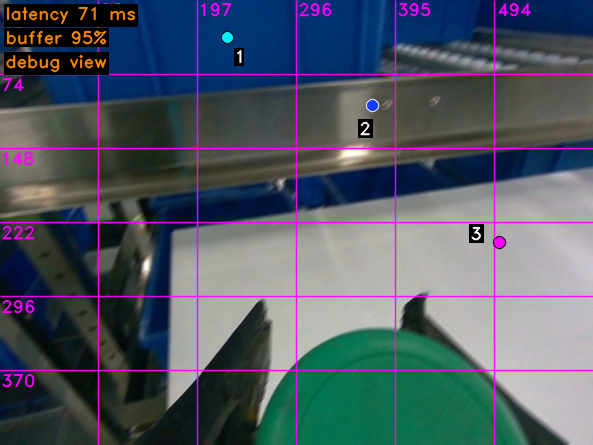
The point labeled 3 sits 477 mm from the camera.
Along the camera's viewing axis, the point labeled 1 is 339 mm out.
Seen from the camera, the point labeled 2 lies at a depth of 391 mm.
